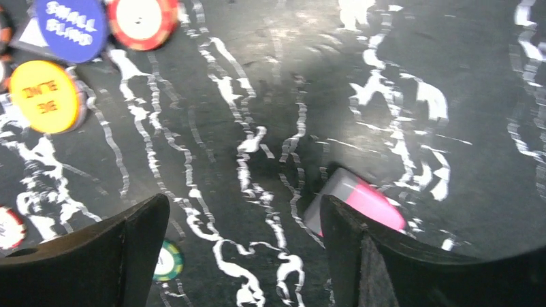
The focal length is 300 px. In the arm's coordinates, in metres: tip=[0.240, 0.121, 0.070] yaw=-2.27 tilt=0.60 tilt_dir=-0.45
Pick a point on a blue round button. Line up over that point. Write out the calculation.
Blue round button: at (73, 25)
Where the gripper would land: (260, 166)
Offset right in the picture ≈ -0.115 m
Offset up in the picture ≈ 0.092 m
Picture right, in the arm's axes = (cos(yaw), sin(yaw)) = (cos(-2.27), sin(-2.27)) = (-0.644, -0.765)
Picture up, in the arm's axes = (-sin(yaw), cos(yaw)) = (0.765, -0.644)
Move = offset right · picture right + offset up · picture up = -0.115 · (-0.644, -0.765) + 0.092 · (0.765, -0.644) = (0.144, 0.029) m
Target = tip + move = (0.240, 0.121) + (0.144, 0.029) = (0.384, 0.150) m
Length of the move = √(0.144² + 0.029²) = 0.147 m
Lined up to begin with (within 0.02 m)? 0.147 ≥ 0.02, so no
